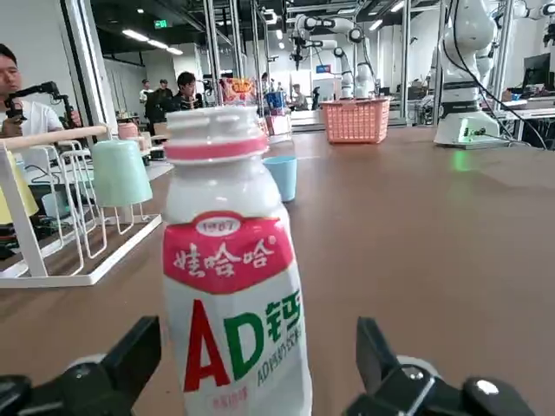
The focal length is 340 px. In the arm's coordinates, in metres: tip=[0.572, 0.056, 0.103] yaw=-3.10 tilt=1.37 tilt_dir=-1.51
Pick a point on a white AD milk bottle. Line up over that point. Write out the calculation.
White AD milk bottle: pixel (236, 276)
Where the gripper would land: below the picture
Offset right in the picture ≈ -0.002 m
Offset up in the picture ≈ -0.033 m (measured in the arm's xy plane; from this camera angle, the point appears above the landing spot)
Picture right, in the arm's axes = (cos(yaw), sin(yaw)) = (cos(-3.10), sin(-3.10)) = (-0.999, -0.042)
Picture up, in the arm's axes = (-sin(yaw), cos(yaw)) = (0.042, -0.999)
Move = offset right * picture right + offset up * picture up = -0.002 * (-0.999, -0.042) + (-0.033) * (0.042, -0.999) = (0.001, 0.033) m
Target = tip + move = (0.572, 0.056) + (0.001, 0.033) = (0.573, 0.089) m
Distance to move = sqrt(0.001^2 + 0.033^2) = 0.033 m
Lined up already (within 0.02 m)? 0.033 >= 0.02, so no
